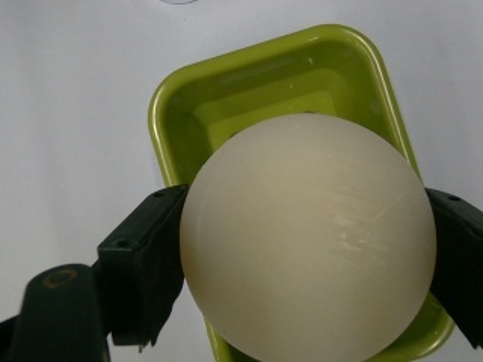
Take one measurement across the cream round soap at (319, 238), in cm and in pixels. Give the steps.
Actual size ≈ 6.2 cm
Opposite edges: (181, 238), (433, 238)
Size in the image = 433 − 181 = 252 px
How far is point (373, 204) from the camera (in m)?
0.075
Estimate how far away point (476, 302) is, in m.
0.071
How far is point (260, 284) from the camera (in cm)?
7.4
